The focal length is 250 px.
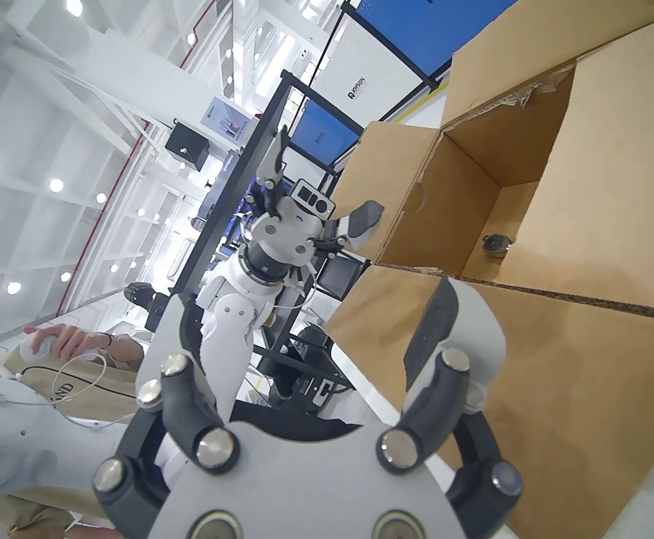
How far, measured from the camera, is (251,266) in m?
0.300

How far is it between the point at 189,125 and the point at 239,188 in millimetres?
3346

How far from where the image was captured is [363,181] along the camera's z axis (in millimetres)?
394

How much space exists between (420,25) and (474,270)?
8.028 feet

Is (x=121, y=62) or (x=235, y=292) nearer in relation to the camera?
(x=235, y=292)

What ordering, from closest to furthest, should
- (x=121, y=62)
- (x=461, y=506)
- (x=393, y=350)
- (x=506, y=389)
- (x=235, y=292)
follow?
(x=461, y=506) → (x=506, y=389) → (x=393, y=350) → (x=235, y=292) → (x=121, y=62)

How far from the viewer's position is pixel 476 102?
29.8 centimetres

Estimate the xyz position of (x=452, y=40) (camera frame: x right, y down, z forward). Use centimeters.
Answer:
(105.9, -179.1, 179.4)

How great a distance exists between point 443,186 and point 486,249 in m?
0.115

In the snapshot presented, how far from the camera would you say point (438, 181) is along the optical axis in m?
0.372

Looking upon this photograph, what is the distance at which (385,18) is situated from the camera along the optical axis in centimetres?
185.4

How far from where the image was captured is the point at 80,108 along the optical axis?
3.259 meters

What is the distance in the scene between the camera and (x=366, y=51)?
2.184 m

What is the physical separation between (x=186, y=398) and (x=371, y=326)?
0.769 ft

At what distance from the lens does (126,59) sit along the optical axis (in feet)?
9.568

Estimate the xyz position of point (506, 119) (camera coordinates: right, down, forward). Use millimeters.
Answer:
(234, -184, 289)

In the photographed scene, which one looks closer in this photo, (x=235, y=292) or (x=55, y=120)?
(x=235, y=292)

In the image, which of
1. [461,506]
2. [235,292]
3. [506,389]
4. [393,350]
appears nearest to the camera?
[461,506]

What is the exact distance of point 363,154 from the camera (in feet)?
1.318

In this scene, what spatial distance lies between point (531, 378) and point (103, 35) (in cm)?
491.5

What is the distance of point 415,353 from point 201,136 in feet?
13.146

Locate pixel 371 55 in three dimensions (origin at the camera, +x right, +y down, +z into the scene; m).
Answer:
(0.493, -1.978, 2.197)

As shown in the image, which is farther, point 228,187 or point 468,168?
point 228,187
